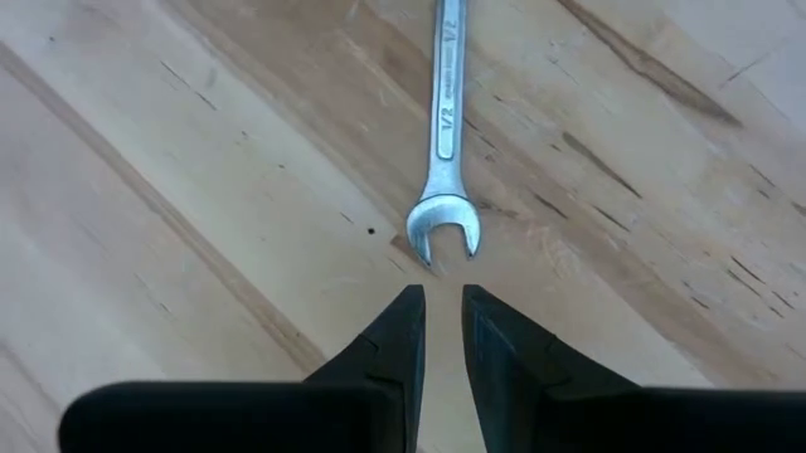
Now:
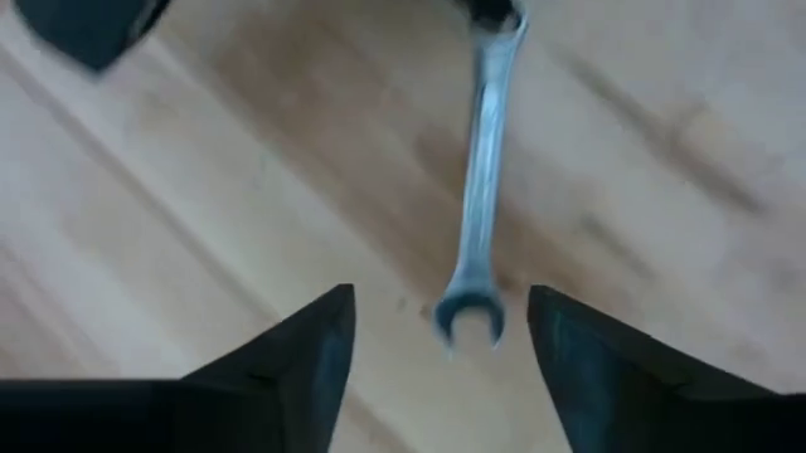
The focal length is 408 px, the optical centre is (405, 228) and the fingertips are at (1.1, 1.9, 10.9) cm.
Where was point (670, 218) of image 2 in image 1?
[647, 133]
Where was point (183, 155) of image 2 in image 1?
[113, 69]
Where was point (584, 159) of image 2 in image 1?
[554, 71]
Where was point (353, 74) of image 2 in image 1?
out of view
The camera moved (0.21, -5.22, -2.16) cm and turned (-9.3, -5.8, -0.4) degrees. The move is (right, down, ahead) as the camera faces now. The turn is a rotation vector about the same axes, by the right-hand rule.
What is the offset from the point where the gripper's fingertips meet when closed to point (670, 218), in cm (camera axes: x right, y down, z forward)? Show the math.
Same point in image 1: (647, 133)
Lens distortion: small
With the camera's turn undone = (647, 133) rotated by (9.3, 5.8, 0.4) degrees = (724, 52)
Parallax in y = 52 - 218 = -166 px
Pixels from centre = 52 - 228 = -176 px
Depth = (focal length * move down - pixels from centre * move ahead) / parallax = (408 * (-5.22) - (-176) * (-2.16)) / (-166) = (-2129.76 - 380.16) / (-166) = -2509.92 / (-166) = 15.1 cm
Right of the camera = (x - centre x) * depth / focal length = (670 - 405) * 15.1 / 408 = 9.8 cm
Down from the camera = (y - centre y) * depth / focal length = (218 - 228) * 15.1 / 408 = -0.4 cm
Offset = (right, down, depth) - fingertips = (9.8, -0.4, 15.1) - (1.1, 1.9, 10.9) = (8.7, -2.3, 4.2) cm
Between the fingers? no
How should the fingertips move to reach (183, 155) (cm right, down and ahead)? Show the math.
Same point in image 1: (113, 69)
Lens distortion: small
With the camera's turn undone = (113, 69) rotated by (9.3, 5.8, 0.4) degrees = (153, -1)
Parallax in y = -1 - 155 = -156 px
Pixels from centre = -1 - 228 = -229 px
Depth = (focal length * move down - pixels from centre * move ahead) / parallax = (408 * (-5.22) - (-229) * (-2.16)) / (-156) = (-2129.76 - 494.64) / (-156) = -2624.4 / (-156) = 16.8 cm
Right of the camera = (x - centre x) * depth / focal length = (183 - 405) * 16.8 / 408 = -9.1 cm
Down from the camera = (y - centre y) * depth / focal length = (155 - 228) * 16.8 / 408 = -3.0 cm
Offset = (right, down, depth) - fingertips = (-9.1, -3.0, 16.8) - (1.1, 1.9, 10.9) = (-10.2, -4.9, 5.9) cm
Between the fingers? no
